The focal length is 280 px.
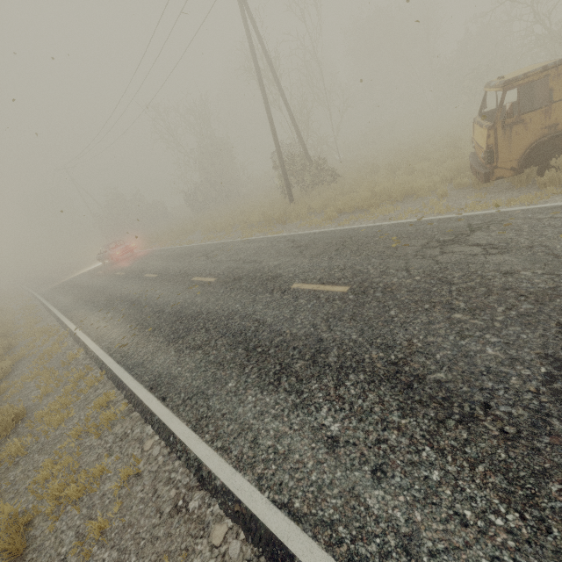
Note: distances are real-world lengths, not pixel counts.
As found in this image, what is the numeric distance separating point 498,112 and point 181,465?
31.7 feet

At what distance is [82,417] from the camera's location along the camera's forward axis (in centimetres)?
566

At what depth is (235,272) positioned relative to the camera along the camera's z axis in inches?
354

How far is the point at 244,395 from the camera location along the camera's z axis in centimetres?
418

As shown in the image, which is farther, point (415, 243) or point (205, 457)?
point (415, 243)

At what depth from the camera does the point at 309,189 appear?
1716cm

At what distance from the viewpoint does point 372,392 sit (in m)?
3.38

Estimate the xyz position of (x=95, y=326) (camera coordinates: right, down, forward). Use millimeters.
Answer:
(-6568, 1599, 9938)

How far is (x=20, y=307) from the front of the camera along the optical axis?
843 inches

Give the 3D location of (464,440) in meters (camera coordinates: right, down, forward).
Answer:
(1.69, 1.47, 2.59)

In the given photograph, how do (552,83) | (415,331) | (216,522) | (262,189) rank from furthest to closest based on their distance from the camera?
(262,189) → (552,83) → (415,331) → (216,522)

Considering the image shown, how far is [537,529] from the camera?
77.4 inches

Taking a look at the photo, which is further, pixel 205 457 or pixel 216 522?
pixel 205 457

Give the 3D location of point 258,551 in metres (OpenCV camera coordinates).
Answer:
(-0.21, 2.51, 2.60)

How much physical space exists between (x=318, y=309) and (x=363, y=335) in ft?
4.03

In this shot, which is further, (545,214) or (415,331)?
(545,214)

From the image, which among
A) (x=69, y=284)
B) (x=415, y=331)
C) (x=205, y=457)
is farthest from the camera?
(x=69, y=284)

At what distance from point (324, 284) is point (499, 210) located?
14.1 ft

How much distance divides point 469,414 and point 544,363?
99 centimetres

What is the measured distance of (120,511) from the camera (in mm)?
3535

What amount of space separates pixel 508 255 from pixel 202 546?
5.77m
